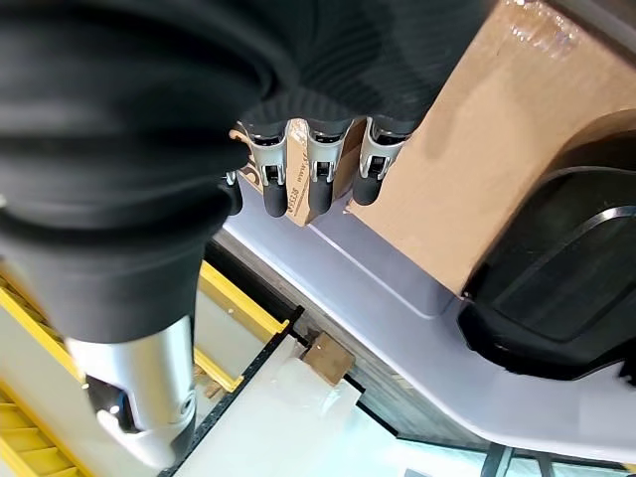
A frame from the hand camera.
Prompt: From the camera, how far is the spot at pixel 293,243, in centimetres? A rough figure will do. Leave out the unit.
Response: 44

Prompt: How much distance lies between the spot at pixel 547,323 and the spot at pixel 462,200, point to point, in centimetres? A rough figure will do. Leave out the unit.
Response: 15

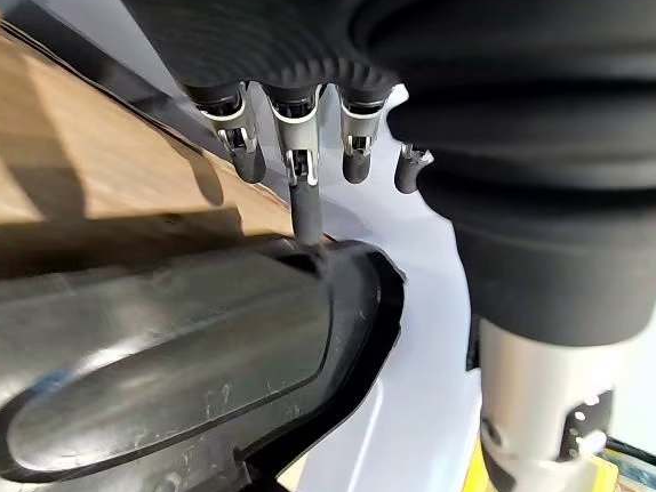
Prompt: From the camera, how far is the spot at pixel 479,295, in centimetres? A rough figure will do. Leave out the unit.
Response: 8

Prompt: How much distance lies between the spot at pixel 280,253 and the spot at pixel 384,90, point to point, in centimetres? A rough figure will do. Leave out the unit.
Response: 11

